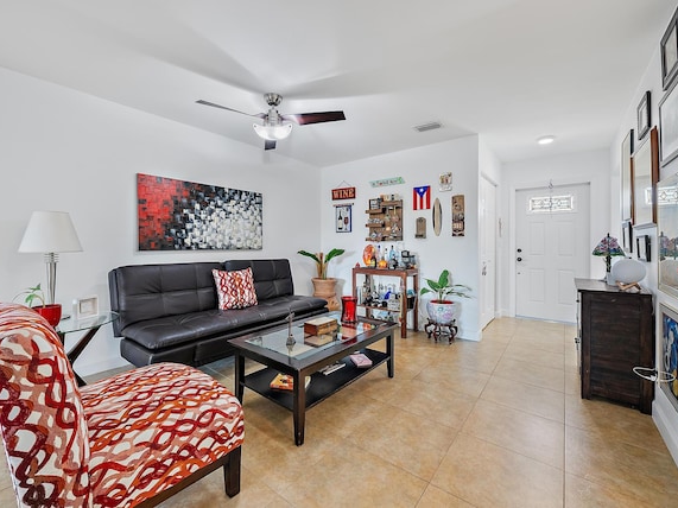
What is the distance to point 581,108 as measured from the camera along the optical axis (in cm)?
300

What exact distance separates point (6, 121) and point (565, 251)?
20.0 feet

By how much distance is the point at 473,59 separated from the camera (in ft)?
7.21

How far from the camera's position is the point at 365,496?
4.65 feet

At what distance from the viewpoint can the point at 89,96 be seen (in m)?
2.61

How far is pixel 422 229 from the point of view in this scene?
163 inches

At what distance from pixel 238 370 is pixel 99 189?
6.78 feet

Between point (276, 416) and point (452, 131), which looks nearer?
point (276, 416)

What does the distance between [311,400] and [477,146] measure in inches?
128

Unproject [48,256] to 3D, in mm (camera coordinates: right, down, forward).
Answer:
(-2248, 23, 2334)

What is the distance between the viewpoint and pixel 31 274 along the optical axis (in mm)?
2361

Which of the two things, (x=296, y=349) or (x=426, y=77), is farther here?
(x=426, y=77)

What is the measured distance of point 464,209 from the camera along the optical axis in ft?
12.4

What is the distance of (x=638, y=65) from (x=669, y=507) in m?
2.65

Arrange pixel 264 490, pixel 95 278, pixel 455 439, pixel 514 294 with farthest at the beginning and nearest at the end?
1. pixel 514 294
2. pixel 95 278
3. pixel 455 439
4. pixel 264 490

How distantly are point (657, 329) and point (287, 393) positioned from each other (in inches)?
92.8

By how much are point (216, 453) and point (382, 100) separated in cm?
279

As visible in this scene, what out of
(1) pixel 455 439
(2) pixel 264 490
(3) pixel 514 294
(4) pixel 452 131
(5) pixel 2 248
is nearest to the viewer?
(2) pixel 264 490

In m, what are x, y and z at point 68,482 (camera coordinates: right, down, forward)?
(-0.81, 0.68, 0.90)

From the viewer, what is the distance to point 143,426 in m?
1.15

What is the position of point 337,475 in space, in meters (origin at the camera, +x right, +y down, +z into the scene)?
(-0.01, 1.08, 1.55)

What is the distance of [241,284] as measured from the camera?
3295 millimetres

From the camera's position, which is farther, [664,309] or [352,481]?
[664,309]
